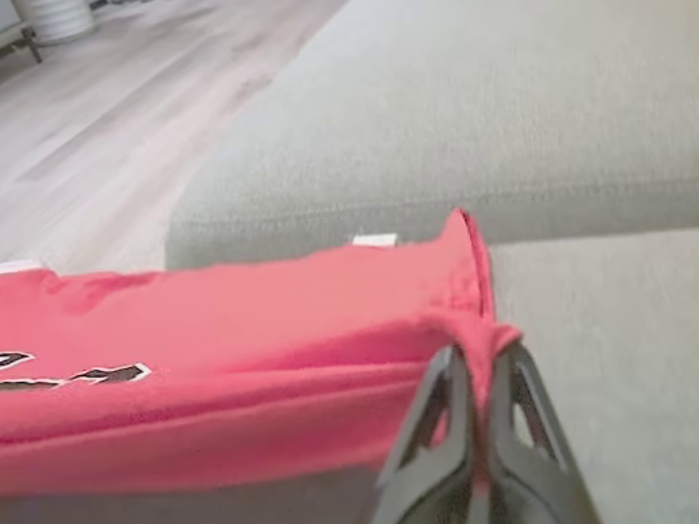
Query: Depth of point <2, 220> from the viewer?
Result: 1.64 m
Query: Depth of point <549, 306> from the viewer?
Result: 0.29 m
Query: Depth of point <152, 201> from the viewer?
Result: 1.51 m
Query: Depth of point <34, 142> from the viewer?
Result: 2.07 m
